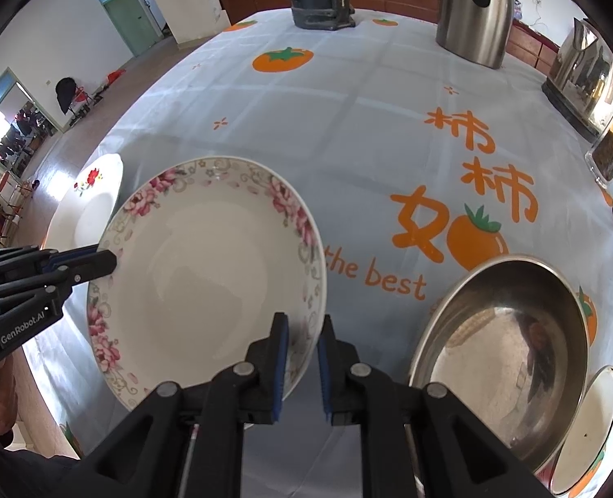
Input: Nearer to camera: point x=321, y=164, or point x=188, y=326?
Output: Point x=188, y=326
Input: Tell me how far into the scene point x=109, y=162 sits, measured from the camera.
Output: 22.4 centimetres
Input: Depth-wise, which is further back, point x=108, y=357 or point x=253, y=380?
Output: Point x=108, y=357
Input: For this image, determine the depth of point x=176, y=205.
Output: 16.8 centimetres
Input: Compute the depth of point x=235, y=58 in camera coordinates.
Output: 31.9 centimetres
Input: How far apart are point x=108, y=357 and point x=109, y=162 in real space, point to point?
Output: 23.6 centimetres
